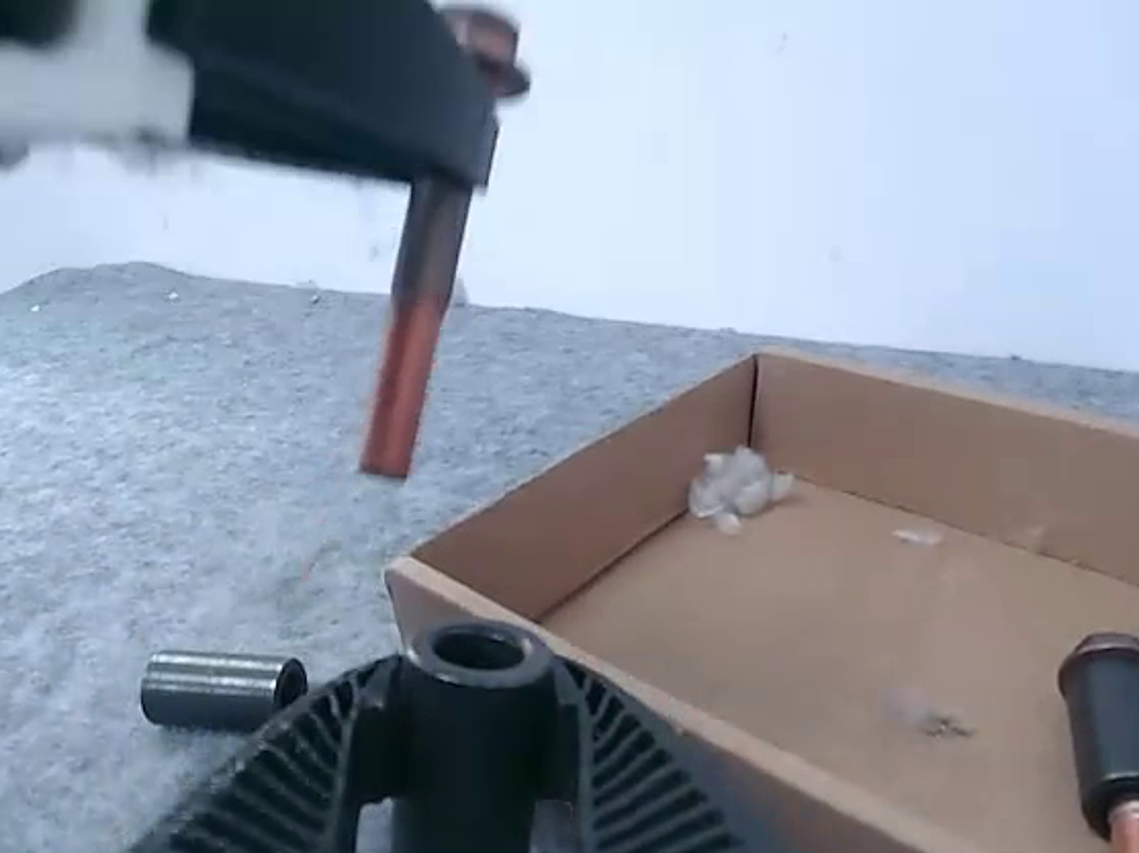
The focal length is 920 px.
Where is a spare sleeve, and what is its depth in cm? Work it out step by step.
Position in the image: (221, 690)
Endpoints: (221, 730), (226, 653)
Size in pixels = √((226 - 221)² + (730 - 653)²) = 77 px
Physical size ≈ 1.7 cm
Depth = focal length · physical size / size in pixels = 920 · 1.7 / 77 = 20.3 cm
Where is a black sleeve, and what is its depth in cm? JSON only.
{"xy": [469, 800], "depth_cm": 11.3}
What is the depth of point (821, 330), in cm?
38.8
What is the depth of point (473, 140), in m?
0.114
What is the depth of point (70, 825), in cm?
18.8
